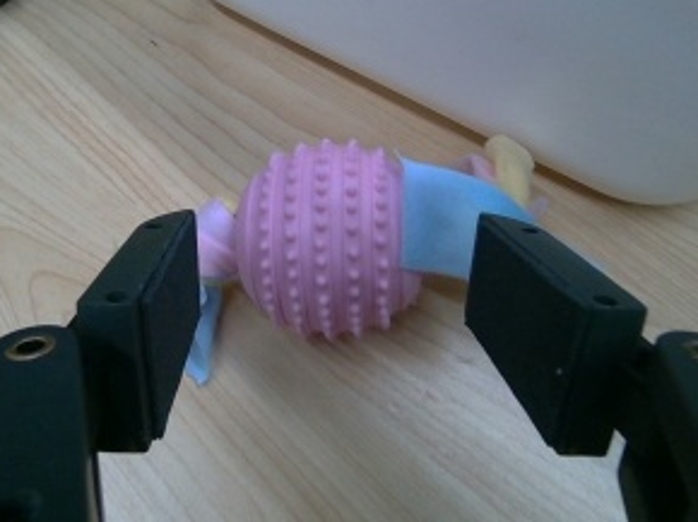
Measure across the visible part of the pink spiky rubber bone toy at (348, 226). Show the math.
Real size: about 5.1 cm
Edge pixels: (323, 140), (377, 325)
Size in pixels = sqrt((377 - 323)^2 + (325 - 140)^2) = 193 px
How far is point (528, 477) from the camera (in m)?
0.144
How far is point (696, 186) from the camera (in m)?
0.160
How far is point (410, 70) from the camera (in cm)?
19.4
